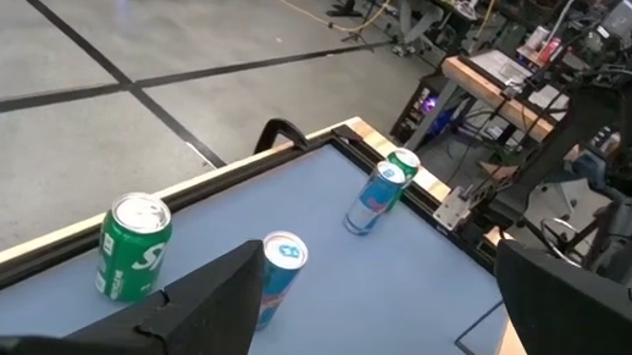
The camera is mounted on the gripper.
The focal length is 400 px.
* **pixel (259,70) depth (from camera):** 2.7m
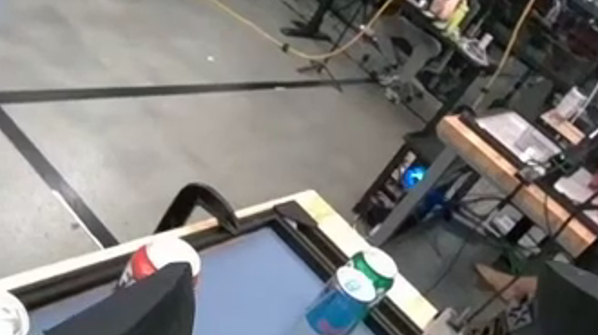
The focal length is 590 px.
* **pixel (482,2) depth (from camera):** 3.9m
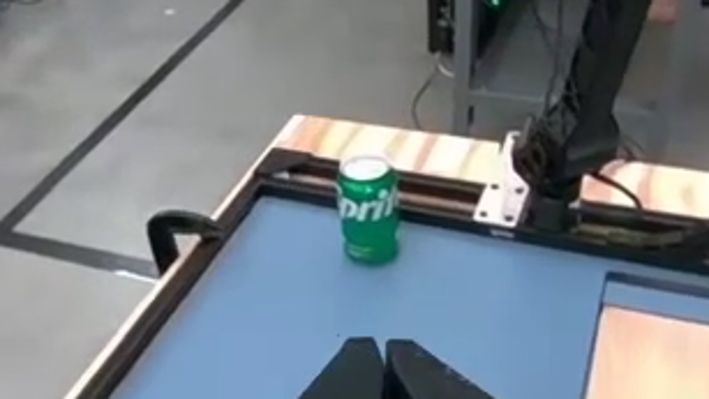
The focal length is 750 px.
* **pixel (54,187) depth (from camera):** 2.3m
